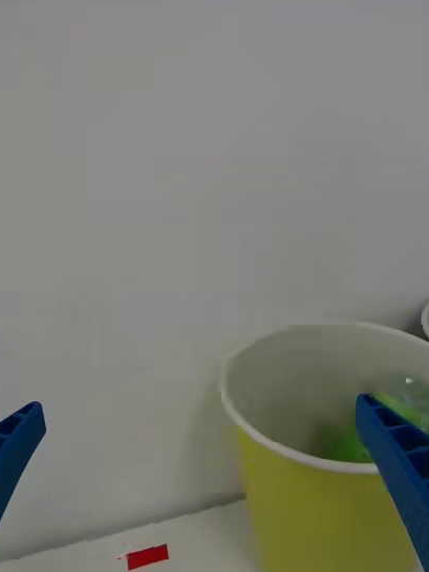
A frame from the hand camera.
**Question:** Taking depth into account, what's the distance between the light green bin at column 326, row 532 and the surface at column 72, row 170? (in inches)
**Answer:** 13.7

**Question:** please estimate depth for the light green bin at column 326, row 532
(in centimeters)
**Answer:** 31.2

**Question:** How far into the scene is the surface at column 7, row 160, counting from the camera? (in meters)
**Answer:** 0.320

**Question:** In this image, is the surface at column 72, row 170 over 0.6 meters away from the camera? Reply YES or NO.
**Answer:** NO.

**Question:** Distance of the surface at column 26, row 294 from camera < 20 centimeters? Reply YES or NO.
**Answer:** NO.

